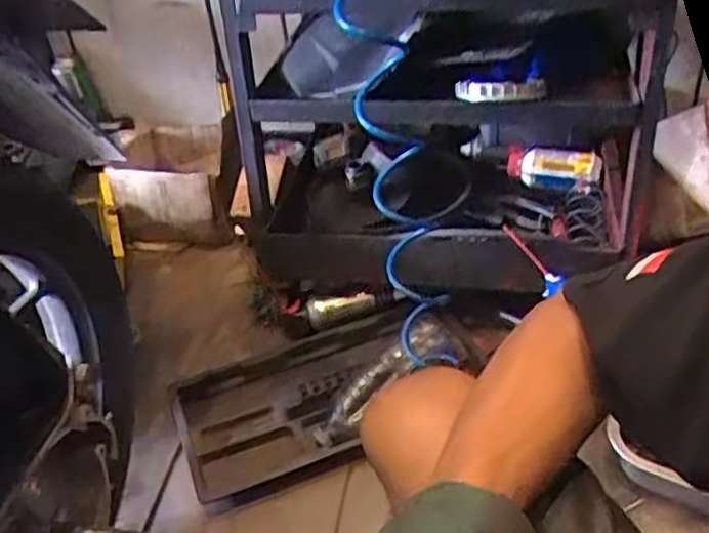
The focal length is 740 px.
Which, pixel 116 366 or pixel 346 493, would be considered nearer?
pixel 346 493

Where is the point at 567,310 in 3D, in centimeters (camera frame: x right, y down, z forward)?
(14.3, 2.9, 49.6)

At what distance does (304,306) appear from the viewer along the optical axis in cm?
117.6

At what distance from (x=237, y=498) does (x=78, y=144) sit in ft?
1.716

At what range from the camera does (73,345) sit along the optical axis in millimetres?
900

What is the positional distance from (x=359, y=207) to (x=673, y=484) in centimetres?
60.8

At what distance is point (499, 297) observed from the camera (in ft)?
3.641

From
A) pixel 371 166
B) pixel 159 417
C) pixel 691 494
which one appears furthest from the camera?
pixel 371 166

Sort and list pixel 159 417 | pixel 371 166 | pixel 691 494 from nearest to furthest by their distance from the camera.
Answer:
pixel 691 494, pixel 159 417, pixel 371 166

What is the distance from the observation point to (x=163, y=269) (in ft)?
4.726

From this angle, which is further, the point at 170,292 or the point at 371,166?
the point at 170,292

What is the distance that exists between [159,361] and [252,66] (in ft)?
1.573

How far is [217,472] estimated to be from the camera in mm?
1013

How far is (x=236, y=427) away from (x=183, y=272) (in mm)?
461

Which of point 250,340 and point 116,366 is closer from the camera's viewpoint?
point 116,366

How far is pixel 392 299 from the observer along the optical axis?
1.196 m

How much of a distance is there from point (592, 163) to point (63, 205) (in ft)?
2.694

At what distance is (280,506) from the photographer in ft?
3.134

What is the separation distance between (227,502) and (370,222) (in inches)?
19.28

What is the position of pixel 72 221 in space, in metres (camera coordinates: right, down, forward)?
(-0.422, -0.067, 1.105)

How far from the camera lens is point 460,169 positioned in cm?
133.1

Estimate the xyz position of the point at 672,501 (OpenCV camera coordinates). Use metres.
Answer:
(0.388, 0.287, 0.900)

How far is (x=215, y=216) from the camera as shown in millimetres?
1334
